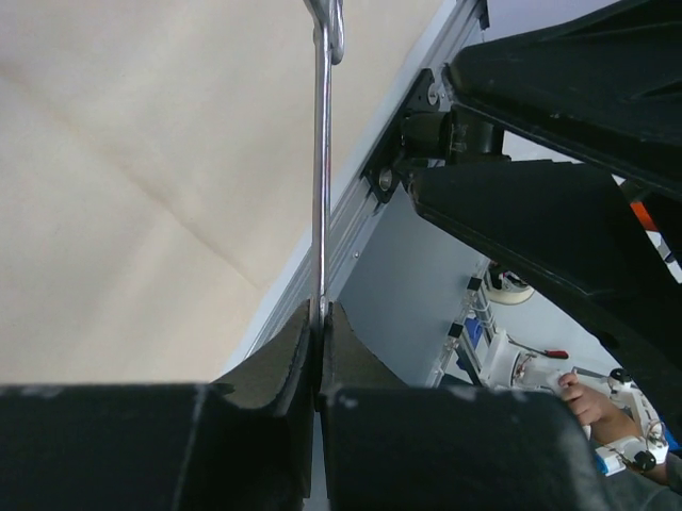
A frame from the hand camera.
closer: the spot at 656,305 or the spot at 134,322 - the spot at 656,305
closer: the spot at 248,375 or the spot at 269,311 - the spot at 248,375
closer: the spot at 66,170 or the spot at 264,402 - the spot at 264,402
depth to the spot at 167,341 - 33.7 cm
direct distance the spot at 269,311–the spot at 248,375 - 35.1 cm
Euclidean distance the spot at 656,305 to the spot at 134,322 - 31.2 cm
spatial distance the spot at 167,341 to the spot at 66,170 - 14.9 cm
